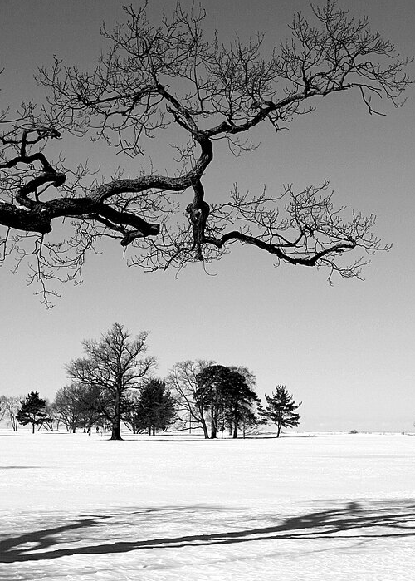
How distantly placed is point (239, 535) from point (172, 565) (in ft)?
6.42

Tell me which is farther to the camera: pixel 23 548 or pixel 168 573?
pixel 23 548

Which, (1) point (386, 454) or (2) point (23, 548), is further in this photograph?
(1) point (386, 454)

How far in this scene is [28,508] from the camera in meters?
10.9

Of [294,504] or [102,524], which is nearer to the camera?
[102,524]

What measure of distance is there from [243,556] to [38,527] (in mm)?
3299

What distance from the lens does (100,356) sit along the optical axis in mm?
61085

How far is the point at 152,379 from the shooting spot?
66528mm

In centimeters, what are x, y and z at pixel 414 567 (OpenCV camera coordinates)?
(198, 264, 641)

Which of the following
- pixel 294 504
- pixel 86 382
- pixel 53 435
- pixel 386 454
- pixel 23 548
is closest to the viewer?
pixel 23 548

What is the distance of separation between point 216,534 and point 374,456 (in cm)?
2350

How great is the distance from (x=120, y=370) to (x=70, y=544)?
54.3 meters

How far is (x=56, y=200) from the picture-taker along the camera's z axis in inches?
317

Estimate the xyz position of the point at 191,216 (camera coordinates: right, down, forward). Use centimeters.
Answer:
(-23, -105, 958)

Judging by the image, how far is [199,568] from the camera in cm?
627

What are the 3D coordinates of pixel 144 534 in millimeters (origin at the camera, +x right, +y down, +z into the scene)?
(-784, 3003, 8326)

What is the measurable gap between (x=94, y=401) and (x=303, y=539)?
180 ft

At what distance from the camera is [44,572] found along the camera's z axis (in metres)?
6.04

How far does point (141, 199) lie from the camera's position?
9581mm

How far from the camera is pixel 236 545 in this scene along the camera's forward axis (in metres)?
7.49

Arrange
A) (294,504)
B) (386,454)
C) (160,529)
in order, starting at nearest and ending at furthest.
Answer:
(160,529) < (294,504) < (386,454)

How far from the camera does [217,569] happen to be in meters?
6.24

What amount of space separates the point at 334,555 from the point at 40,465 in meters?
17.3
